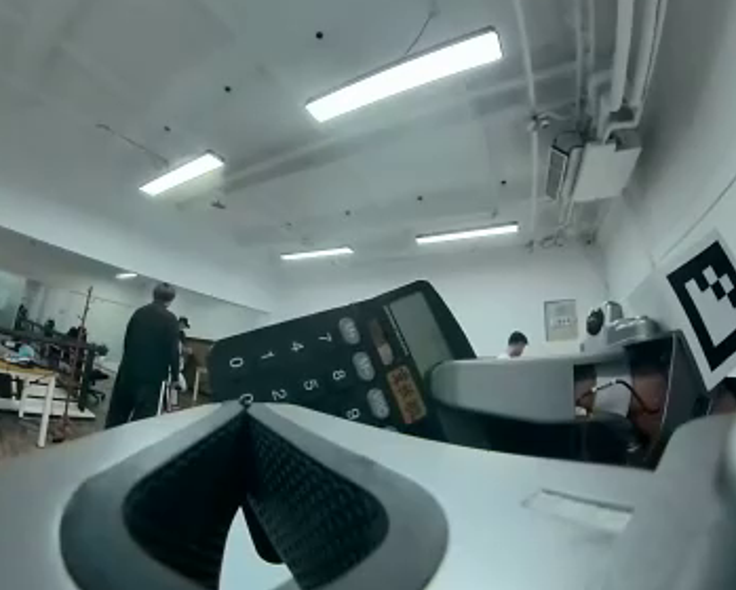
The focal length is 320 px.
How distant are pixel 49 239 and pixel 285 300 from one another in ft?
14.386

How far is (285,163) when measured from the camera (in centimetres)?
348.3

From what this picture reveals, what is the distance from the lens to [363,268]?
5.921 m

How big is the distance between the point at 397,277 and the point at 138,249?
4237 mm

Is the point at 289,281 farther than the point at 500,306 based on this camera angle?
Yes

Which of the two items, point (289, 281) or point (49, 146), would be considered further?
point (289, 281)

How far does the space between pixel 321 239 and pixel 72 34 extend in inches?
179.20

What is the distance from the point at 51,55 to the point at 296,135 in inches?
104.77

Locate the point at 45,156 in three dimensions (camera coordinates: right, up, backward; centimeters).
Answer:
(-368.2, 161.4, -221.8)

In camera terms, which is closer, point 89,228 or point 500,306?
point 89,228

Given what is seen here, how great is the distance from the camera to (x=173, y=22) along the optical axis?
5.254ft

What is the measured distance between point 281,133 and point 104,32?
2019 millimetres

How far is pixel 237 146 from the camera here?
10.370 feet

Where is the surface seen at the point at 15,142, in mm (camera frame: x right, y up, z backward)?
(-3831, 1709, -1843)

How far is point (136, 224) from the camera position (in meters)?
3.547

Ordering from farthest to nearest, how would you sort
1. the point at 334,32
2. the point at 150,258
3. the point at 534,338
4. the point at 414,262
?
the point at 414,262 > the point at 534,338 > the point at 150,258 > the point at 334,32

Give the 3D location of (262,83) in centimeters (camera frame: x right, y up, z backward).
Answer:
(-82.7, 191.6, -238.3)

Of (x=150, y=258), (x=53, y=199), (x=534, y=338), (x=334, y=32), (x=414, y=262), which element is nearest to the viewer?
(x=334, y=32)

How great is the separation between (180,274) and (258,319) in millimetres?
2169

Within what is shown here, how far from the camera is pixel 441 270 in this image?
552.0cm

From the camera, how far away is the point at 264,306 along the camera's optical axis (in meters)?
6.230

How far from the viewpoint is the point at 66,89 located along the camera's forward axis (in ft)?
5.911

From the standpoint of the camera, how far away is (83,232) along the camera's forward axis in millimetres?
2819
